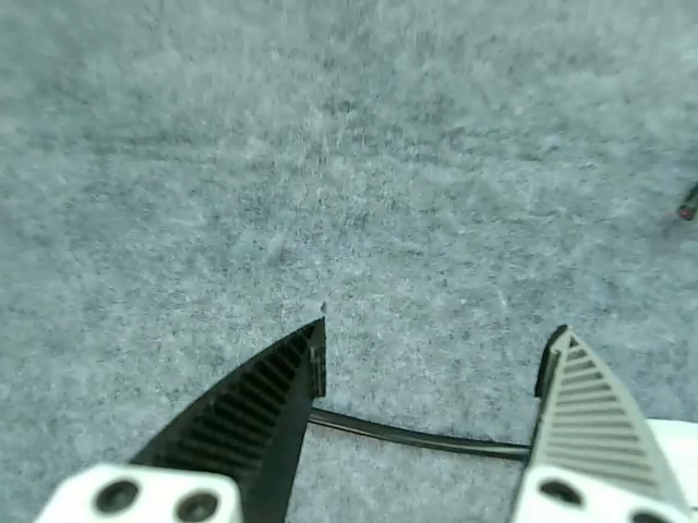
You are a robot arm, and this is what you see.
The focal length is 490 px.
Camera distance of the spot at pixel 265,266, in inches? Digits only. 7
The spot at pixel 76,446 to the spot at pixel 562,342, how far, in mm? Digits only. 166
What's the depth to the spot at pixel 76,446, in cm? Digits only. 18
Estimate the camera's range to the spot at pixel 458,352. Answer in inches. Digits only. 7
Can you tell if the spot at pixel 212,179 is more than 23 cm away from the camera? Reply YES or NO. NO.
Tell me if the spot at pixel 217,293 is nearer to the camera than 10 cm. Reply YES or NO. NO.
